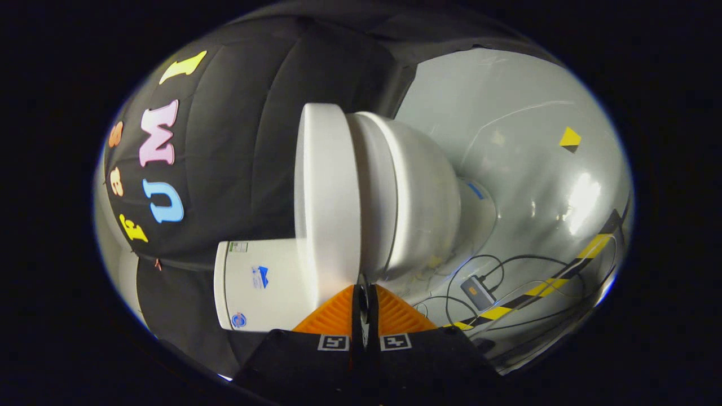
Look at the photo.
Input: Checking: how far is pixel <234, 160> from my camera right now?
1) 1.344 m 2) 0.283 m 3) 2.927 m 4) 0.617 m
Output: 4
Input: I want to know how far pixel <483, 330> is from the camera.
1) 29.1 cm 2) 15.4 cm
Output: 1
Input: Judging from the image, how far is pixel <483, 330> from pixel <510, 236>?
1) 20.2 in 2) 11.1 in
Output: 2
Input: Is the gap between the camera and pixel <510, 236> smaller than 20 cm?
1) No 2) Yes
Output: 1
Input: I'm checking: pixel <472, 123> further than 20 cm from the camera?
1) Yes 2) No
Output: 1
